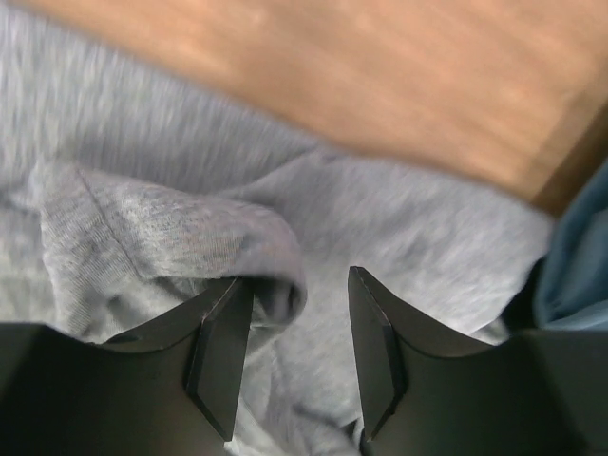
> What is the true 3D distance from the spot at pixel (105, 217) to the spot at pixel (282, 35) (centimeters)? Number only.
8.8
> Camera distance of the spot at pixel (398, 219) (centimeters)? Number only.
15.2
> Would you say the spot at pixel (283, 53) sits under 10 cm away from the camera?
Nope.
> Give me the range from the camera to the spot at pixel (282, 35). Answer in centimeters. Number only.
13.5
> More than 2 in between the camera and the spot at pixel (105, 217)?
Yep.
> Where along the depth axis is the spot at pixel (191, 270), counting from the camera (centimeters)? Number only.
12.2
